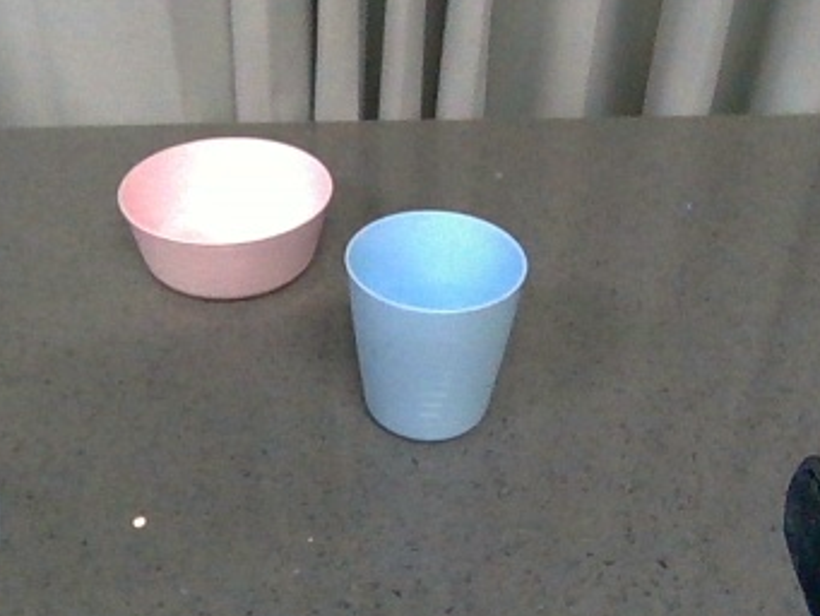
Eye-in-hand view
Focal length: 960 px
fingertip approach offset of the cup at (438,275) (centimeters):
31.0
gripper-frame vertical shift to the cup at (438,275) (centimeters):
15.5 down
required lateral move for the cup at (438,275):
right
